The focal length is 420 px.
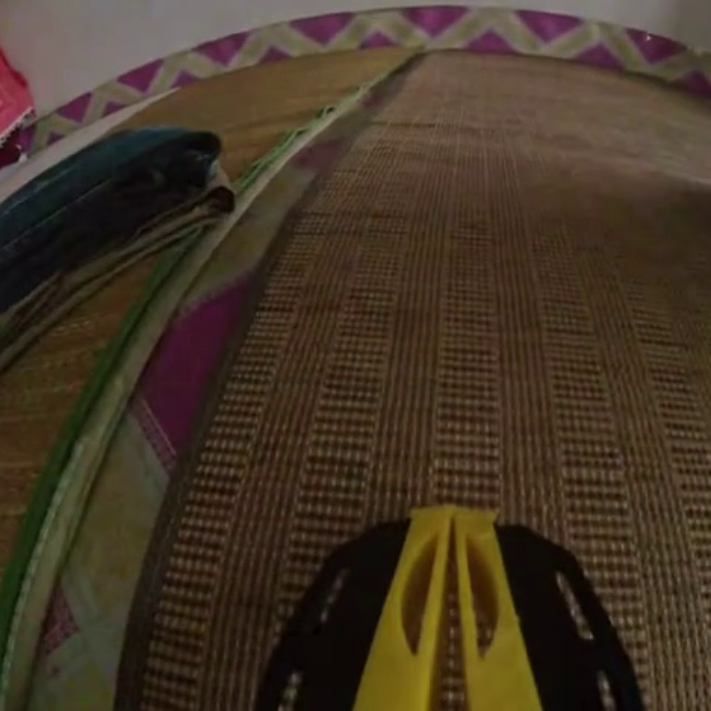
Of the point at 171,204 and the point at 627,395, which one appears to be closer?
the point at 627,395

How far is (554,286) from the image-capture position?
0.34 m

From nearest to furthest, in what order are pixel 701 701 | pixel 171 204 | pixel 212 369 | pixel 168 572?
pixel 701 701 < pixel 168 572 < pixel 212 369 < pixel 171 204

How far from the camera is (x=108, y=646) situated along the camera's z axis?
8.02 inches

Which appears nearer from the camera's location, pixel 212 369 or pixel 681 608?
pixel 681 608

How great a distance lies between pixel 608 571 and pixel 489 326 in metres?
0.20

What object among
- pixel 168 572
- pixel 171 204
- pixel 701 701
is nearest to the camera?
pixel 701 701

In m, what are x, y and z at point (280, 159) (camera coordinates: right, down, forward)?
(-0.121, -0.300, 0.646)

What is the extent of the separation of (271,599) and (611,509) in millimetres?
196

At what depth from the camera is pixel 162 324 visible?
39.4 cm

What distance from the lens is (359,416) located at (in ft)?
0.89

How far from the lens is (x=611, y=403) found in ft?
0.82

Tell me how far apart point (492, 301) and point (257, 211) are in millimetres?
330

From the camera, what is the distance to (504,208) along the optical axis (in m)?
0.45

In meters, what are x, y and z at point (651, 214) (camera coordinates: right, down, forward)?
(0.333, -0.199, 0.439)

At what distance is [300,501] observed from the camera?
0.773 ft

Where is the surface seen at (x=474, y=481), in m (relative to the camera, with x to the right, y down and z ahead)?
(0.066, 0.069, 0.226)

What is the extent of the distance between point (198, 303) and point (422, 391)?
0.820ft

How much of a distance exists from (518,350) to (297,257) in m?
0.22

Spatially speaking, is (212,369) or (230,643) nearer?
(230,643)

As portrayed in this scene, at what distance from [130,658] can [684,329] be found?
461 millimetres

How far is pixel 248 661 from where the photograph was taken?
0.17 meters

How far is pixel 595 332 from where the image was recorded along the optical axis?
30.1 centimetres
